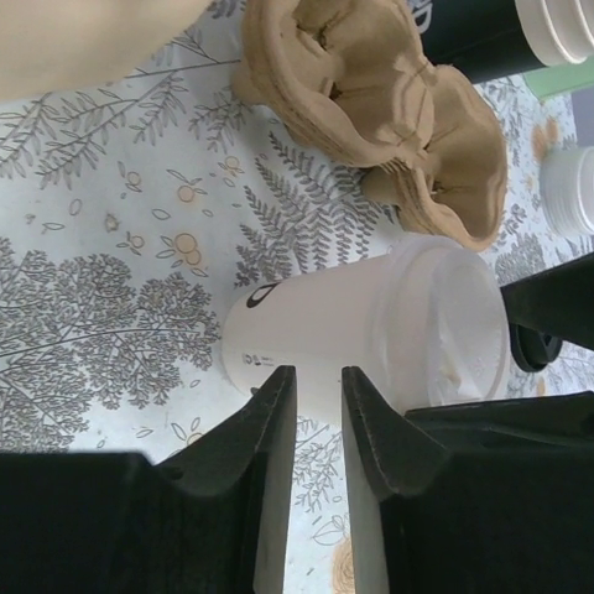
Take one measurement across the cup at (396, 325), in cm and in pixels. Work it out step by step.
Physical size ~ 13.2 cm
Opposite edges: (223, 353), (503, 308)
Apparent size = sqrt((503 - 223)**2 + (353 - 308)**2) = 284 px
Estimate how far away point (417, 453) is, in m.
0.08
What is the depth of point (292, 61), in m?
0.29
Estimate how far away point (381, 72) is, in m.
0.30
